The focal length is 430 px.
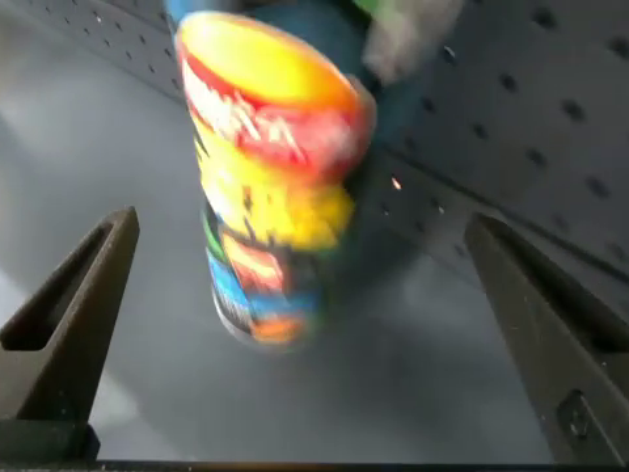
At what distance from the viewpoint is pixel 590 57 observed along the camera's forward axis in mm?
134

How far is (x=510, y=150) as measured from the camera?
17.2cm

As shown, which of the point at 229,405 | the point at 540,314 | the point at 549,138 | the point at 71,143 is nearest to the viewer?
the point at 540,314

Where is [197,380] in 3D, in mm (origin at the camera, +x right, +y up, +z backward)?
(-63, -77, -224)

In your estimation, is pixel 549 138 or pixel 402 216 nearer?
pixel 549 138

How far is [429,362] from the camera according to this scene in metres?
0.238

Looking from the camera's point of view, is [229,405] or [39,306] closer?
[39,306]

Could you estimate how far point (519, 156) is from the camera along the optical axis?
0.172m

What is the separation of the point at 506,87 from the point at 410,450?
0.552 ft

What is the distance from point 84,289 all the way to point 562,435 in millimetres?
96

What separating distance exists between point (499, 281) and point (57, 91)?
0.364m

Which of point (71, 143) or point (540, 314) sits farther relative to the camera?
point (71, 143)

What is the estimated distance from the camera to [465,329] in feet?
0.813

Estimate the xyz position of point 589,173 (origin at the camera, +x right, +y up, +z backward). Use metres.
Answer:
(0.096, 0.022, -0.159)

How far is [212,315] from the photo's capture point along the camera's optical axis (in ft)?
0.810

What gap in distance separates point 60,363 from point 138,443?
16.1 centimetres

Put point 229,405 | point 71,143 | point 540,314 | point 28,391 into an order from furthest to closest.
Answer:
1. point 71,143
2. point 229,405
3. point 540,314
4. point 28,391

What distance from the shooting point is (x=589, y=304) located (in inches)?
3.43

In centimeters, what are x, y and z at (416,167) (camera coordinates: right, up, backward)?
(4.8, 3.3, -20.8)

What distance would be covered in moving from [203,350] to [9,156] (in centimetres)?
21.8

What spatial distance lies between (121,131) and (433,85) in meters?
0.237

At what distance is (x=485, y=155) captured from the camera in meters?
0.181

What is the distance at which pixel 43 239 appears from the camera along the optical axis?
0.890ft
